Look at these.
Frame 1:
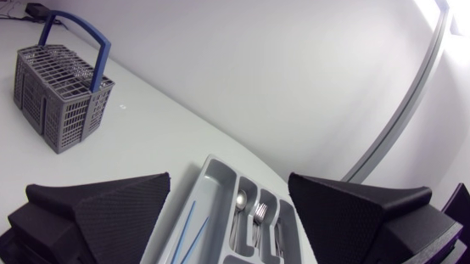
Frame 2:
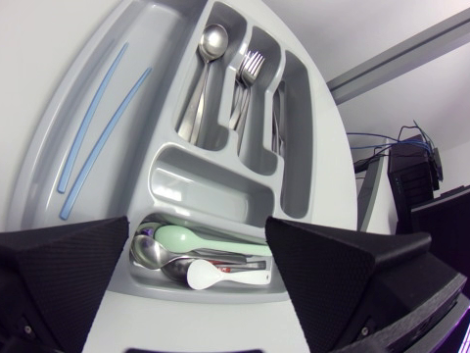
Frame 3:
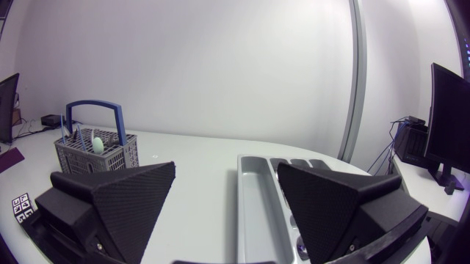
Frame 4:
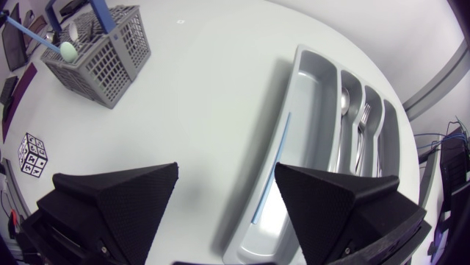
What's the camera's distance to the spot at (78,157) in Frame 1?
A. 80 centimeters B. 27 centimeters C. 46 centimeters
B.
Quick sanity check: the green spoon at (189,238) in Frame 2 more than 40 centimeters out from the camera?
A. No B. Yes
A.
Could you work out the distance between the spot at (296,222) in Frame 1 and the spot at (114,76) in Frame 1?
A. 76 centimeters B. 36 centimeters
A.
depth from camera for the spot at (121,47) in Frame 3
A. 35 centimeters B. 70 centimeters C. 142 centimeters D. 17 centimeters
B.
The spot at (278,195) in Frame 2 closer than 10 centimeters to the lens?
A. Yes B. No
B.
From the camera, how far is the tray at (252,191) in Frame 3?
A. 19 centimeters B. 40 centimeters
B.
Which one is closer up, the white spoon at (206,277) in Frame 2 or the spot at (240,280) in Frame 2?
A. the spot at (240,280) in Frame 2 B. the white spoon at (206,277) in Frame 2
B.
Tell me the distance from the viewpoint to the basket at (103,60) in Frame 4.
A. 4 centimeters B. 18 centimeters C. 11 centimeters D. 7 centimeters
B.
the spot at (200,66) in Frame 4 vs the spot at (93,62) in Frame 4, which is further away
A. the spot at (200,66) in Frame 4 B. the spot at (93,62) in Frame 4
A.
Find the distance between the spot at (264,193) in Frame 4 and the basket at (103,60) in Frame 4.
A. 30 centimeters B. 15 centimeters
A.
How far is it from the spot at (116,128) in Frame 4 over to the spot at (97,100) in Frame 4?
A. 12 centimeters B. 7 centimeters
B.
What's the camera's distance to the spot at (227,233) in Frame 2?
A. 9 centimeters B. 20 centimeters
B.
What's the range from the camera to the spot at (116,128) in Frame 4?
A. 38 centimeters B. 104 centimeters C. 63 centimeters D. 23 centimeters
D.
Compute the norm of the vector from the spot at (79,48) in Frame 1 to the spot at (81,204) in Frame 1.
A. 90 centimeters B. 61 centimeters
A.
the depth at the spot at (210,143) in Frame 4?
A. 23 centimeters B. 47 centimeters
A.
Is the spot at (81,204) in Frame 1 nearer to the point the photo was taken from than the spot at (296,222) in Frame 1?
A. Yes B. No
A.
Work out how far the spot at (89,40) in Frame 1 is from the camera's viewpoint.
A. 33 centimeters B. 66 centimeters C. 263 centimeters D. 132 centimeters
B.
